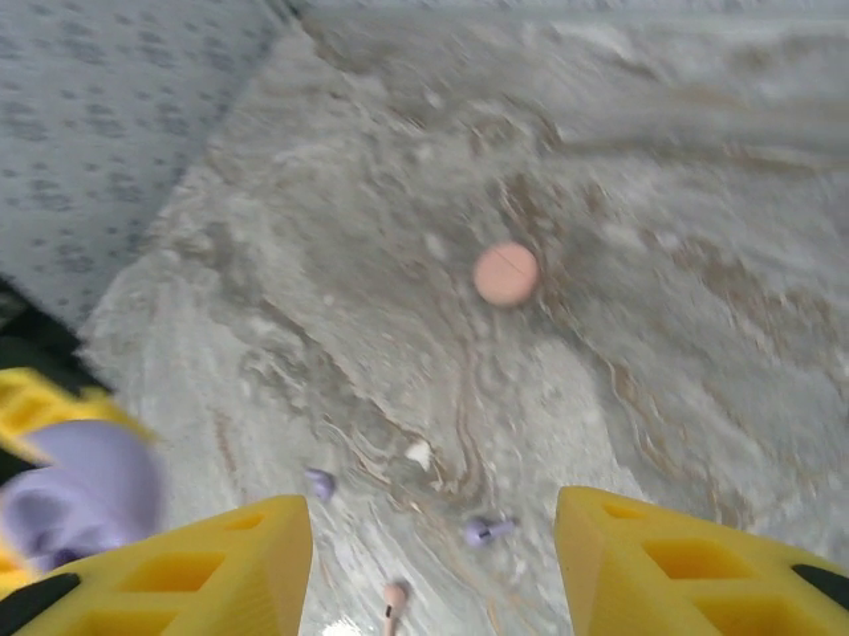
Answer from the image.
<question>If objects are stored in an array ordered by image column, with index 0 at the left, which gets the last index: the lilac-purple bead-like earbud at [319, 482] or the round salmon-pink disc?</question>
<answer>the round salmon-pink disc</answer>
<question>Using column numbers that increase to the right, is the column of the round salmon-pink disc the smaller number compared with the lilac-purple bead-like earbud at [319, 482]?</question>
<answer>no</answer>
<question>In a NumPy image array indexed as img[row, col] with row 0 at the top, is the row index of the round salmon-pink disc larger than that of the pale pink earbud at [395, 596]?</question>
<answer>no</answer>
